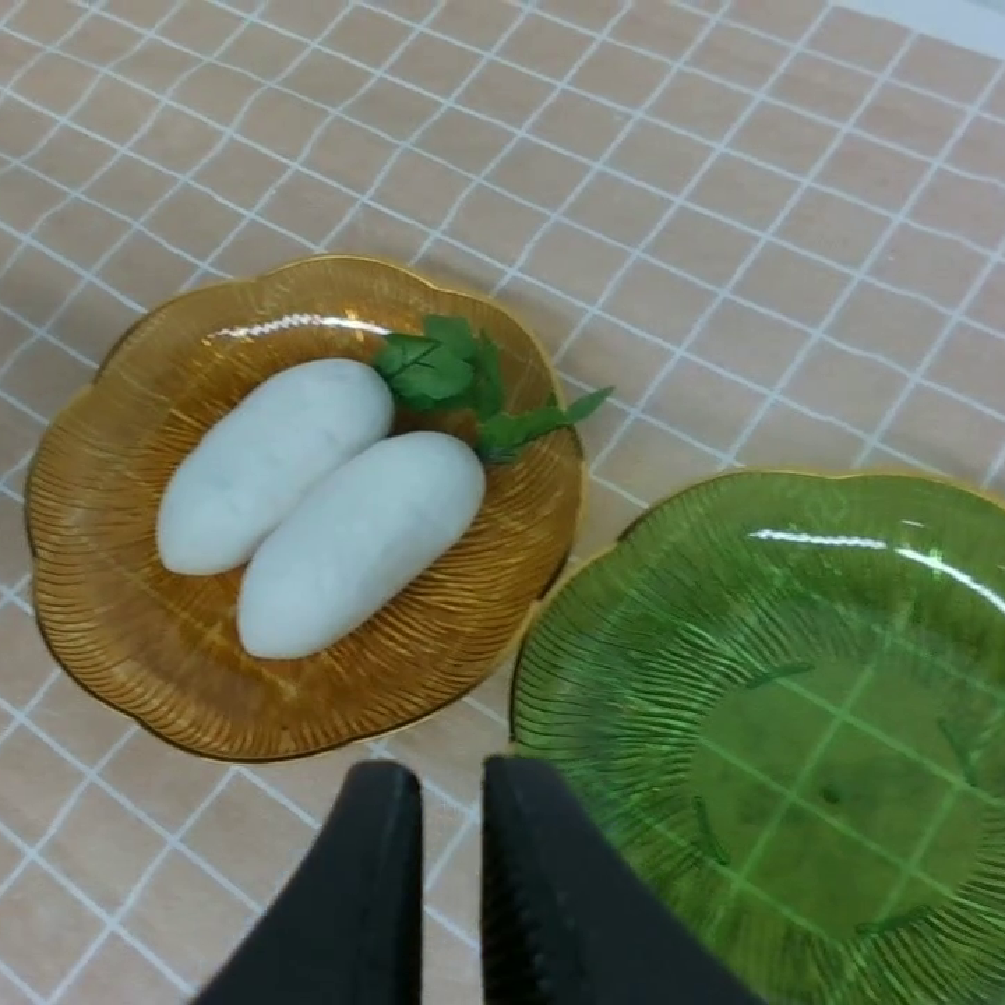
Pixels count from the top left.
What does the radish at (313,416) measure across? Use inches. 1.7
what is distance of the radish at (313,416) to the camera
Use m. 0.493
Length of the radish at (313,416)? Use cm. 11.2
